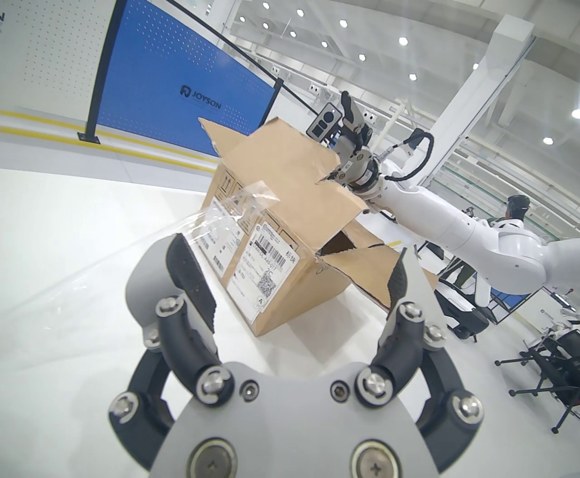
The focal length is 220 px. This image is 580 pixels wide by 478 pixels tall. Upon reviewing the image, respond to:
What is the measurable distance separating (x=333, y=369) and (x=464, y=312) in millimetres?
2567

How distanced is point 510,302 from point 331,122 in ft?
17.78

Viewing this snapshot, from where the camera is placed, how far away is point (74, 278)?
24.1cm

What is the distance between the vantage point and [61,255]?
25.3 centimetres

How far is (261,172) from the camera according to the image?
311mm

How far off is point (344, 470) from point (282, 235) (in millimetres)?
226

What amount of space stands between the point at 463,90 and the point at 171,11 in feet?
22.03

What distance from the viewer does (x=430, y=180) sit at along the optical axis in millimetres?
6347

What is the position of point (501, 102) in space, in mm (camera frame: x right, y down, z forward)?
(6186, -4122, 5880)

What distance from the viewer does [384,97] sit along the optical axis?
671.9 centimetres

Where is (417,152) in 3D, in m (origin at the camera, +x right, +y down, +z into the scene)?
(3.403, -2.438, 5.933)

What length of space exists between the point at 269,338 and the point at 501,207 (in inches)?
333.89

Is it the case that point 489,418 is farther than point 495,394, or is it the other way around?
point 495,394

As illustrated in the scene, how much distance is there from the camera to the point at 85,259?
26.7 cm

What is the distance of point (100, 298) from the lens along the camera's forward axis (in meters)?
0.24

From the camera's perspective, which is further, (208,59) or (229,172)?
(208,59)

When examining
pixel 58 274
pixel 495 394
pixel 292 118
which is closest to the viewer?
pixel 58 274

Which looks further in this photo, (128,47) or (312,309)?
(128,47)

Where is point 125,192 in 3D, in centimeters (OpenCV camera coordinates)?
(-32.9, -9.1, 40.7)

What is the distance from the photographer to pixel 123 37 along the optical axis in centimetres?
134.4

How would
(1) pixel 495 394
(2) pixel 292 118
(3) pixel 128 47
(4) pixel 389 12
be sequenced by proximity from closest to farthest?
(3) pixel 128 47 → (1) pixel 495 394 → (2) pixel 292 118 → (4) pixel 389 12

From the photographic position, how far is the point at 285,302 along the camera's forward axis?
290 mm

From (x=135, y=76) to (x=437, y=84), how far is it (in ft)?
25.31
